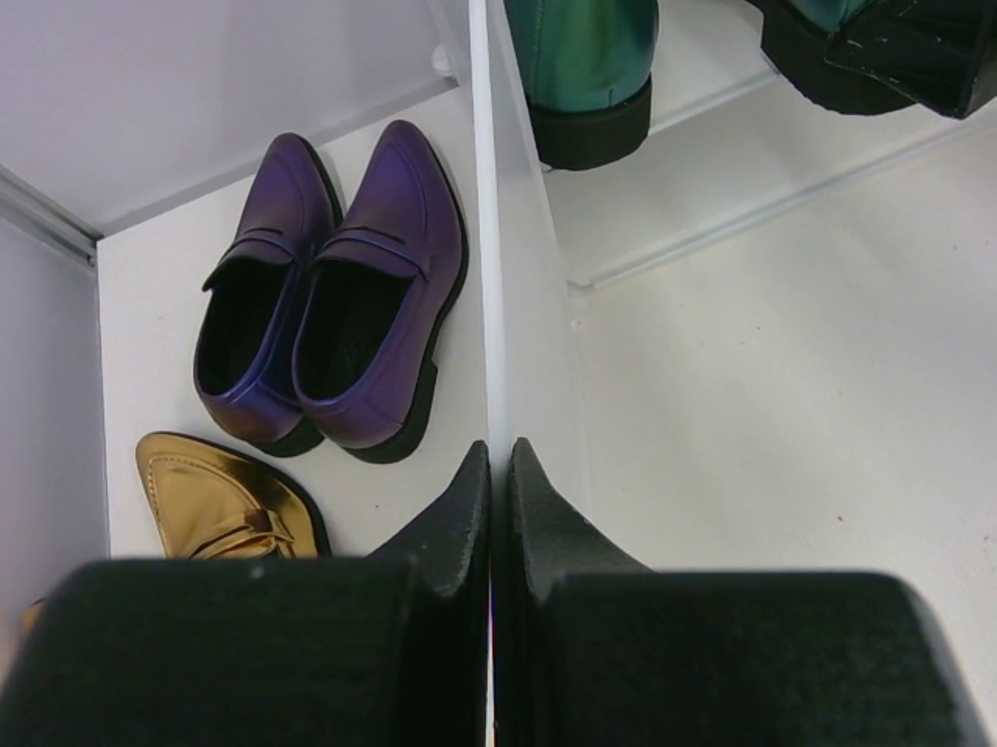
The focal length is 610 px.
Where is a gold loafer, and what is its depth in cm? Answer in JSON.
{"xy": [223, 505], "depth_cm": 44.0}
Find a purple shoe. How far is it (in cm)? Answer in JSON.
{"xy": [390, 273], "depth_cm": 44.0}
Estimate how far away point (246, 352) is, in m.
0.452
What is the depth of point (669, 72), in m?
0.347
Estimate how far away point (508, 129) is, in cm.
21.5
